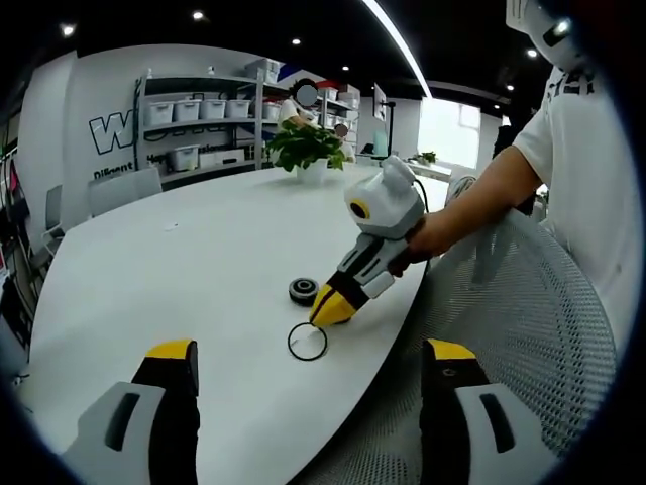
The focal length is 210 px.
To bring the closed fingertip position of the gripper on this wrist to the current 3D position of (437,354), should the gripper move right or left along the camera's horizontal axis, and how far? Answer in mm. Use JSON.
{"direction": "right", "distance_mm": 55}

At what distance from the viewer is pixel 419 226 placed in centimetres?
23.8

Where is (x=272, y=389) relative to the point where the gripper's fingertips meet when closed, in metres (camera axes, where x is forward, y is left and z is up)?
(0.055, 0.049, -0.081)

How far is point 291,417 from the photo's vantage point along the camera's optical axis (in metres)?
0.145

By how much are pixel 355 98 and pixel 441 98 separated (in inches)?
94.12

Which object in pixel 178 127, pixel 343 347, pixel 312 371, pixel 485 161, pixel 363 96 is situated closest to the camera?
pixel 312 371

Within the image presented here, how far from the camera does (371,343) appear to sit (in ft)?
0.751

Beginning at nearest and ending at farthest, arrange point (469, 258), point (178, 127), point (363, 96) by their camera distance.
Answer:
point (469, 258), point (178, 127), point (363, 96)

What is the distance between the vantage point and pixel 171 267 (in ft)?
1.088

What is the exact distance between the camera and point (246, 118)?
2.053 metres

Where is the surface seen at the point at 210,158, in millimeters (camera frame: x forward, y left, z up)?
(2150, 1287, 1040)

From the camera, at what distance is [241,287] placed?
30.6 cm

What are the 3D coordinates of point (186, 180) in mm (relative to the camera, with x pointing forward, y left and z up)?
(2205, 1654, 817)

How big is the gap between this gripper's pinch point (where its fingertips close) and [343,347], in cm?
12.4

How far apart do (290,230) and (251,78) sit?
9.239 feet

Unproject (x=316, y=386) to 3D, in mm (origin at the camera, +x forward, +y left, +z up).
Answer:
(178, 2, -138)

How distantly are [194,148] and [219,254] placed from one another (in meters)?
2.151

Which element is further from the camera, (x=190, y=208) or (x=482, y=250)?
(x=190, y=208)

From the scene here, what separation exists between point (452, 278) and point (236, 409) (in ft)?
1.064

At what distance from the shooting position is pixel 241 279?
1.062 ft

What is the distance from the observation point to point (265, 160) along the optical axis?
2658mm

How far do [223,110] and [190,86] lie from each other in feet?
1.990

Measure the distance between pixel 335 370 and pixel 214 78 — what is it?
2632 millimetres

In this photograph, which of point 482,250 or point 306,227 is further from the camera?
point 306,227

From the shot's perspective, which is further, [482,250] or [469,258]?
[469,258]

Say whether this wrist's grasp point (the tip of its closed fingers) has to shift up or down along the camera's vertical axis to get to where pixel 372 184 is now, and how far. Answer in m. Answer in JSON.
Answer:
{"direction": "up", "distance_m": 0.121}

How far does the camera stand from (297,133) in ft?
2.868
